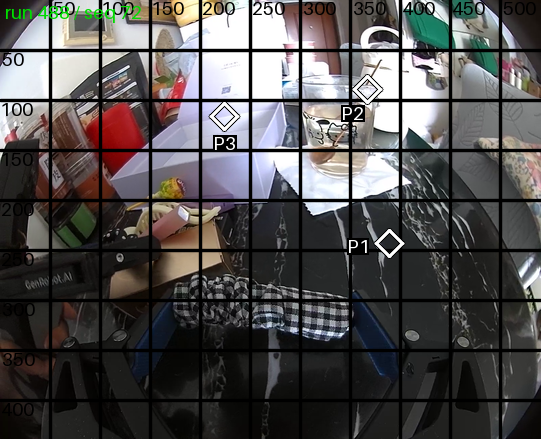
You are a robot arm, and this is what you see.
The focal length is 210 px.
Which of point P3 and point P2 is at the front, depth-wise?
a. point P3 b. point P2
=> b.
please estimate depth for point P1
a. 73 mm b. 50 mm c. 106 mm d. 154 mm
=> d.
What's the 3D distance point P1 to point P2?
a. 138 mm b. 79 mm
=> a.
